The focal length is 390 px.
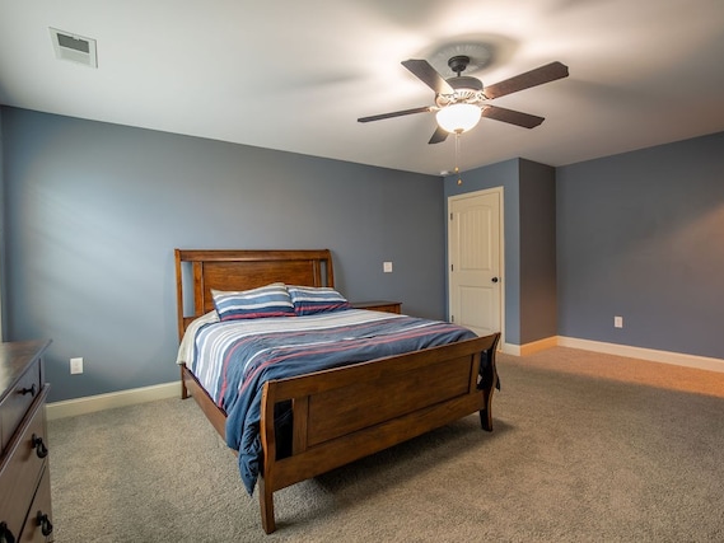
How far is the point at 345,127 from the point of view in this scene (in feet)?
10.9

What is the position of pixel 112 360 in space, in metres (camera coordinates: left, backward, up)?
(2.02, -3.17, -0.72)

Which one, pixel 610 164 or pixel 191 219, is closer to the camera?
pixel 191 219

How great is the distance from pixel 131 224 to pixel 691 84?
4.27 m

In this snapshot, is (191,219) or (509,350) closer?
(191,219)

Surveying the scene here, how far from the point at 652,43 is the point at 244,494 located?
126 inches

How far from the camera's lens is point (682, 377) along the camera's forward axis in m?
3.59

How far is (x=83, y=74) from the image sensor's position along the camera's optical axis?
7.76ft

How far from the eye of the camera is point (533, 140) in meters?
3.74

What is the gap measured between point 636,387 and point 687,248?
5.34 feet

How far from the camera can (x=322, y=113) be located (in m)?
3.01

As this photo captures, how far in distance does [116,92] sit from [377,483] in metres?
2.92

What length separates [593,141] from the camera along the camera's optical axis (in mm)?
3826

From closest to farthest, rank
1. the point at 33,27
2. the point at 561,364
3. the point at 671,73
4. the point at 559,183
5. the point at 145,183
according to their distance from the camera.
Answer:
the point at 33,27 → the point at 671,73 → the point at 145,183 → the point at 561,364 → the point at 559,183

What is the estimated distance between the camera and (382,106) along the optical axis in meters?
2.86

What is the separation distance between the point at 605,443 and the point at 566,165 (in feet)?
11.5

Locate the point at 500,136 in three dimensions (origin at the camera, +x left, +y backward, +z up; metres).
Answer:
(-1.31, -3.63, 1.27)

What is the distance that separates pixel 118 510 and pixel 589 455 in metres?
2.49

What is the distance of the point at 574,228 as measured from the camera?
186 inches

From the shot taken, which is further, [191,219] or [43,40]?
[191,219]

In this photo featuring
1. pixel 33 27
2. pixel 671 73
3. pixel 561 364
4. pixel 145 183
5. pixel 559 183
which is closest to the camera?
pixel 33 27

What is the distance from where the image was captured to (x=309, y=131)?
3.40 m

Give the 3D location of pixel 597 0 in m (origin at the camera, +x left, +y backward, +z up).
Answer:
(-1.07, -1.75, 1.23)
